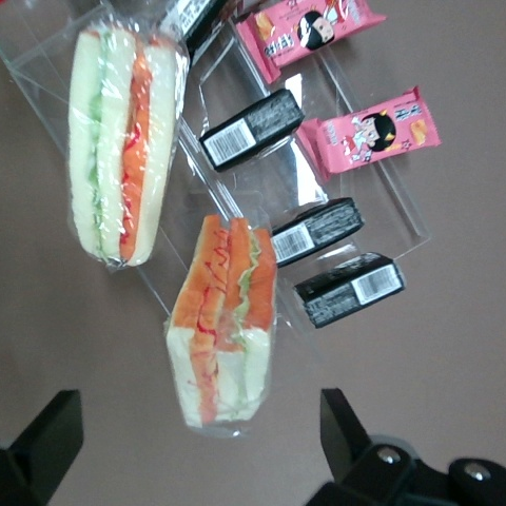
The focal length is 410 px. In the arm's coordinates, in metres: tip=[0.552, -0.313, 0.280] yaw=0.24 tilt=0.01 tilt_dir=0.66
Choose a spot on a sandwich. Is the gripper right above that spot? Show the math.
Sandwich: at (220, 320)
Spot straight below the gripper: (208, 358)
Gap right in the picture ≈ 0.006 m
Gap up in the picture ≈ 0.017 m
Picture right, in the arm's axes = (cos(yaw), sin(yaw)) = (cos(0.24), sin(0.24)) = (0.971, 0.238)
Picture up, in the arm's axes = (-sin(yaw), cos(yaw)) = (-0.238, 0.971)
Move = gap right * picture right + gap up * picture up = 0.006 * (0.971, 0.238) + 0.017 * (-0.238, 0.971) = (0.002, 0.018) m
New position = tip + move = (0.552, -0.313) + (0.002, 0.018) = (0.554, -0.295) m
Distance to move = sqrt(0.002^2 + 0.018^2) = 0.018 m
Lined up (within 0.02 m)? 0.018 < 0.02, so yes
